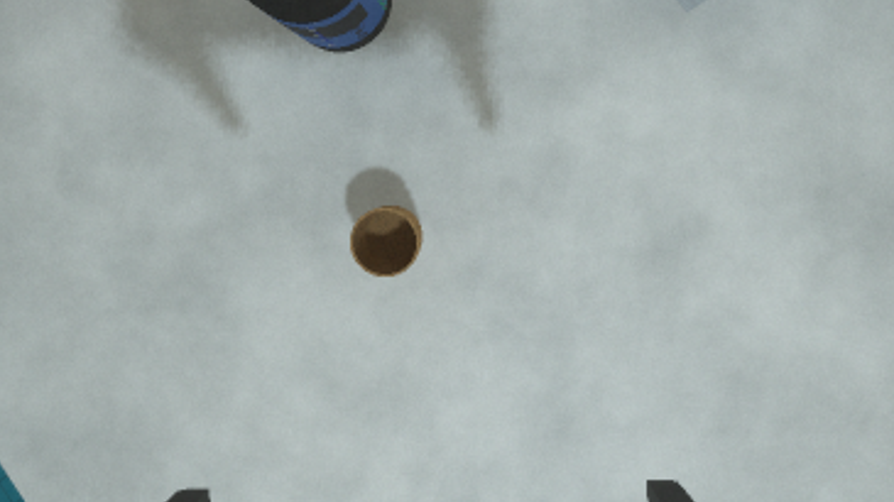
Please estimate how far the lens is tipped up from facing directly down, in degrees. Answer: 8 deg
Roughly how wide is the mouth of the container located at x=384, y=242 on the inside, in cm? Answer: 3 cm
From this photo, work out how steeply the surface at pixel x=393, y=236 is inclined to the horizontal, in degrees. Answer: 0 deg
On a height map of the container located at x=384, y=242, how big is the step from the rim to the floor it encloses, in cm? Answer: 3 cm
